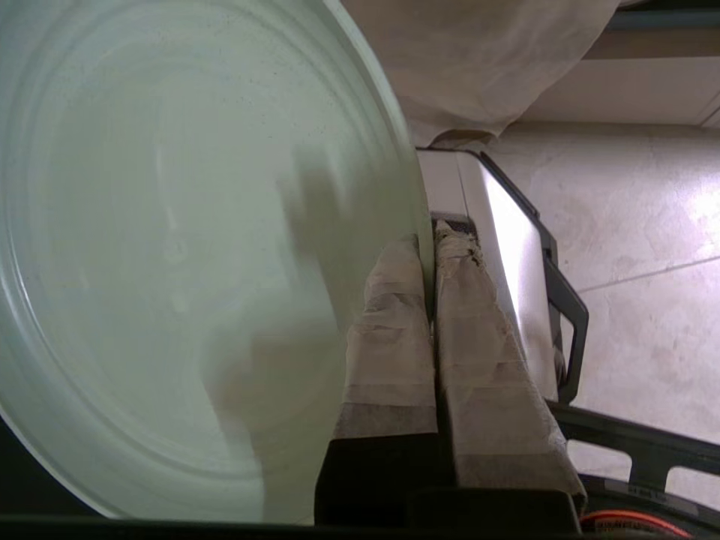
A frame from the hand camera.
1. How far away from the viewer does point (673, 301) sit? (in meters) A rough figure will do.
Depth: 0.75 meters.
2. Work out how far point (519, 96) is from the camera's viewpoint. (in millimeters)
Roughly 558 millimeters from the viewpoint.
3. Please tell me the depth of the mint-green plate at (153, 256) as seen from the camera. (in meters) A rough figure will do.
It's about 0.20 meters away.
